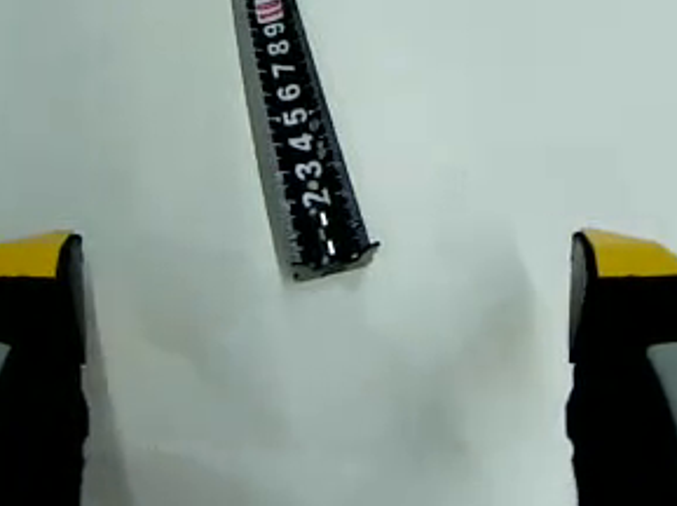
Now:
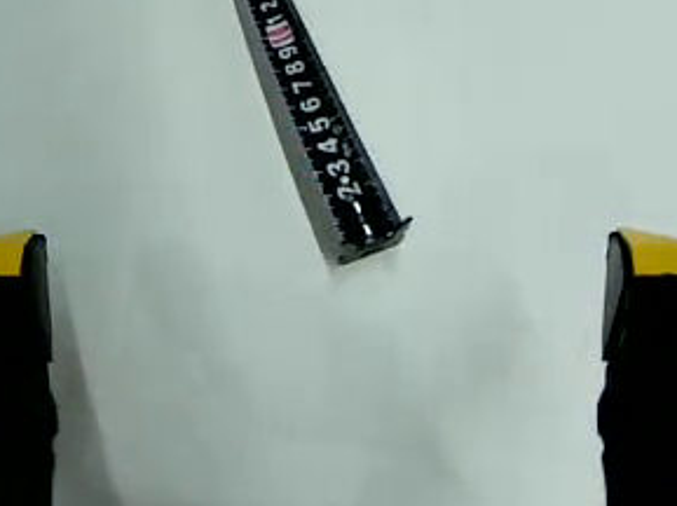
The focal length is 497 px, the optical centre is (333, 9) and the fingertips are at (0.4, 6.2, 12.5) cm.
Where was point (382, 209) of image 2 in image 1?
[350, 226]
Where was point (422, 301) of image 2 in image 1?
[403, 309]
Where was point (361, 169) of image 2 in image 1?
[334, 175]
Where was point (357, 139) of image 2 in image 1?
[333, 138]
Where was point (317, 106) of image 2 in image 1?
[296, 95]
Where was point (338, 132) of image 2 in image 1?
[314, 127]
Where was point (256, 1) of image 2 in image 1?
out of view
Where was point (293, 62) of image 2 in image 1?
[278, 41]
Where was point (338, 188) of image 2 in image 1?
[304, 194]
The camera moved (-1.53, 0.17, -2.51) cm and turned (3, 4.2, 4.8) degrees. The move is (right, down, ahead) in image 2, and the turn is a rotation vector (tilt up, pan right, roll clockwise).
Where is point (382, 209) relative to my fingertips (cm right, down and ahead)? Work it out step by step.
Same point in image 1: (350, 226)
Lens distortion: significant, but it mostly cancels in the depth
Corrected for the turn = (350, 226) rotated by (-3, -4.2, -4.8) degrees = (333, 257)
Disparity in x = 333 − 382 = -49 px
Pixels from centre = 333 − 333 = 0 px
Depth = (focal length × move right − pixels from centre × move ahead) / disparity = (497 × (-1.53) − 0 × (-2.51)) / (-49) = (-760.41 − 0) / (-49) = -760.41 / (-49) = 15.5 cm
Right of the camera ≈ 1.6 cm
Down from the camera ≈ 6.6 cm
From the fingertips = (right, down, depth) − fingertips = (1.6, 6.6, 15.5) − (0.4, 6.2, 12.5) = (1.2, 0.4, 3.0) cm
Between the fingers? no
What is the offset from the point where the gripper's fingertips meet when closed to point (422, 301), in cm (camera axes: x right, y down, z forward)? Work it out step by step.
Same point in image 1: (403, 309)
Lens distortion: too large to triangulate
Depth ≈ 14.7 cm
Right of the camera ≈ 3.0 cm
Down from the camera ≈ 10.0 cm
From the fingertips = (right, down, depth) − fingertips = (3.0, 10.0, 14.7) − (0.4, 6.2, 12.5) = (2.6, 3.8, 2.2) cm
Between the fingers? no
